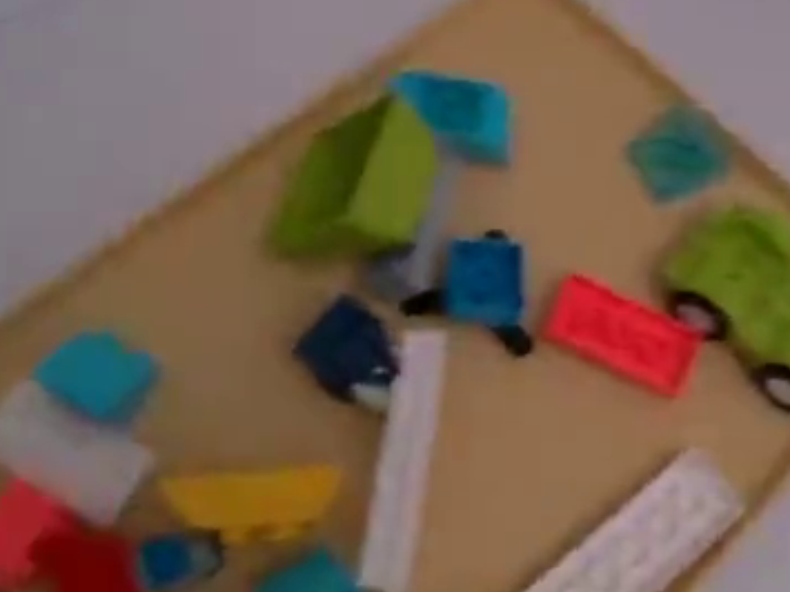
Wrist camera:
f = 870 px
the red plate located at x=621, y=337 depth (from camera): 15in
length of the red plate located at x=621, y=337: 3in
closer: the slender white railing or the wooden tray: the slender white railing
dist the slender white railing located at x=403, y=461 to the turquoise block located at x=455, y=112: 7in
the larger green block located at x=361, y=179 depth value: 14in
